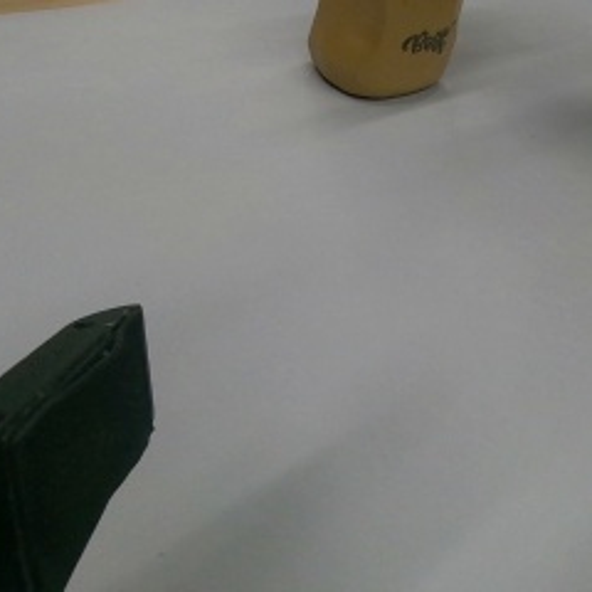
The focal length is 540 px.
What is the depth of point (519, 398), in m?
0.178
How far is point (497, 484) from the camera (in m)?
0.156
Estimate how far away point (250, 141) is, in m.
0.262
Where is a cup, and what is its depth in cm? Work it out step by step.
Location: (381, 48)
Edge pixels: (309, 49), (452, 49)
Apparent size = 452 − 309 = 143 px
True size ≈ 8.2 cm
Depth = focal length × true size ÷ apparent size = 540 × 8.2 ÷ 143 = 31.0 cm
